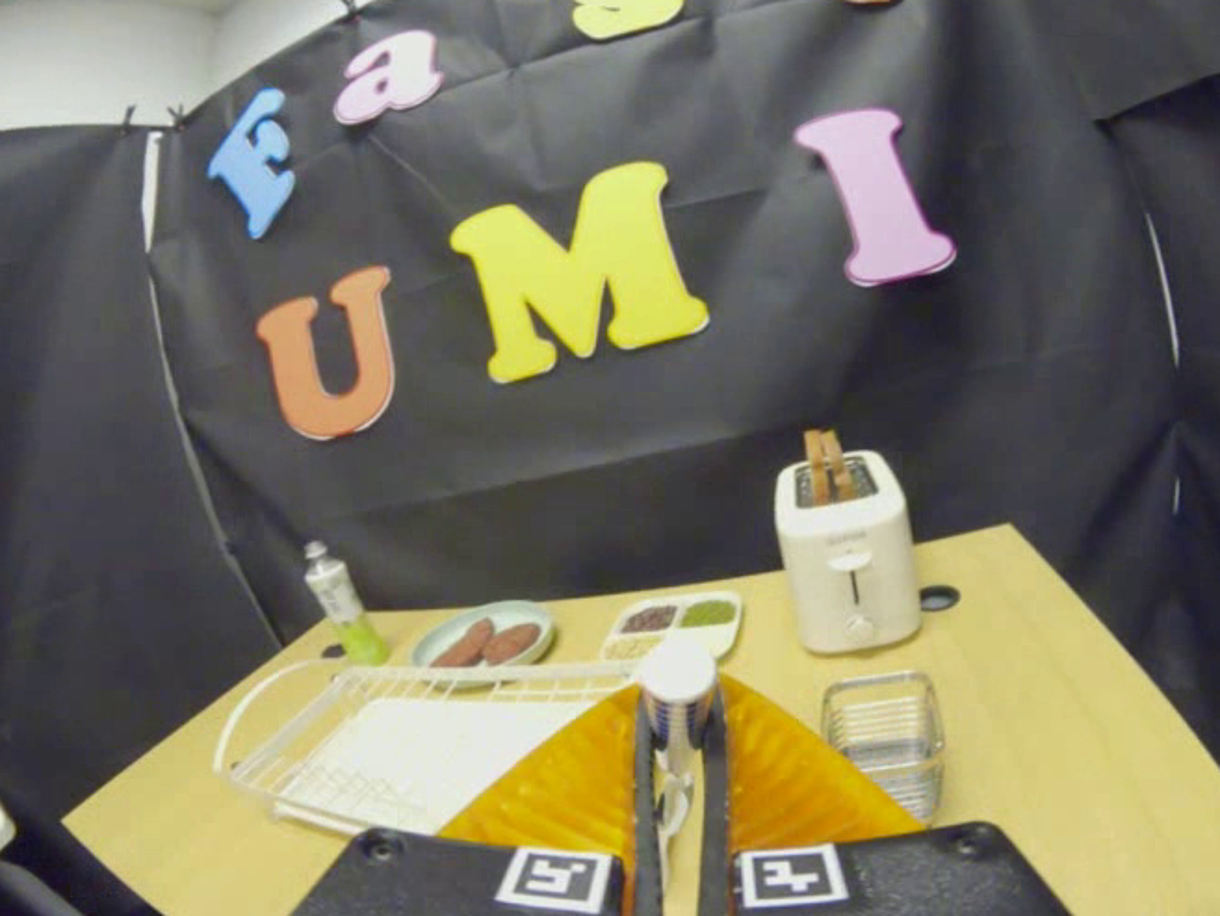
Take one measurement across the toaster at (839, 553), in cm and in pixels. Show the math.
Physical size ≈ 11.9 cm
Opposite edges: (783, 565), (911, 538)
Size in pixels = √((911 - 783)² + (565 - 538)²) = 131 px
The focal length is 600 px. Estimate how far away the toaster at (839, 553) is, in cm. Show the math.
Distance from the camera = focal length · physical size / size in pixels = 600 · 11.9 / 131 = 54.5 cm
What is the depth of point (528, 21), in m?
0.74
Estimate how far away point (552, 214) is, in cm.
82.8
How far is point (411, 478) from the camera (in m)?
0.93
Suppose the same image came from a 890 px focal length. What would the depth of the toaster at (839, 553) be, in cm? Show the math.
Distance from the camera = focal length · physical size / size in pixels = 890 · 11.9 / 131 = 80.8 cm
